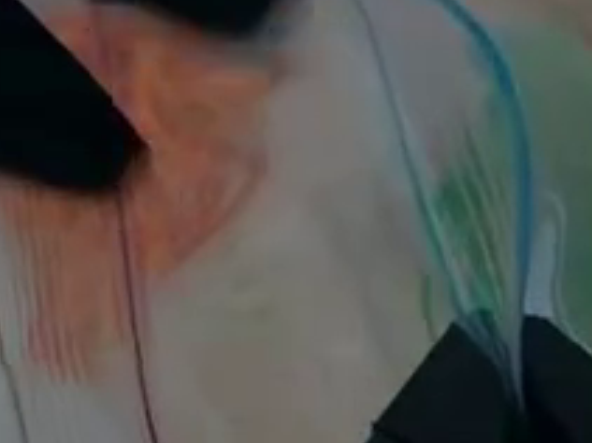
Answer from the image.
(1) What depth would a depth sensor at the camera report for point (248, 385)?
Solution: 30 centimeters.
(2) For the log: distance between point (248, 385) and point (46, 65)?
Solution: 18 centimeters.
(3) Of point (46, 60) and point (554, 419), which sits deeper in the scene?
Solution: Point (46, 60).
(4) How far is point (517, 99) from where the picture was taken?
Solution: 25 centimeters.
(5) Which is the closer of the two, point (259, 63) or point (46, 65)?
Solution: Point (46, 65).
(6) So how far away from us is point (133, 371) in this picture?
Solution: 33 centimeters.
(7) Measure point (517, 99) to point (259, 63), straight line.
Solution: 9 centimeters.
